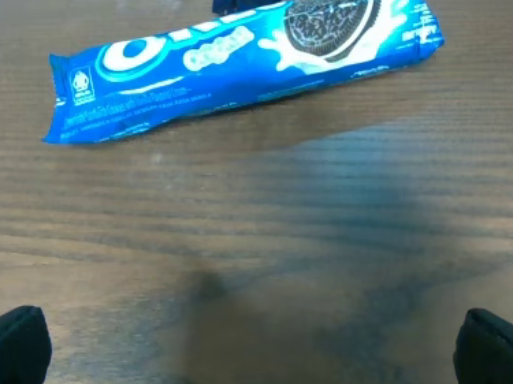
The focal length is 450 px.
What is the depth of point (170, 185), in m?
0.207
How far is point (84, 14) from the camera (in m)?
0.266
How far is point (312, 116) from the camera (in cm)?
22.0
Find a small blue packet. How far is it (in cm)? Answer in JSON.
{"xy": [279, 49], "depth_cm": 19.3}
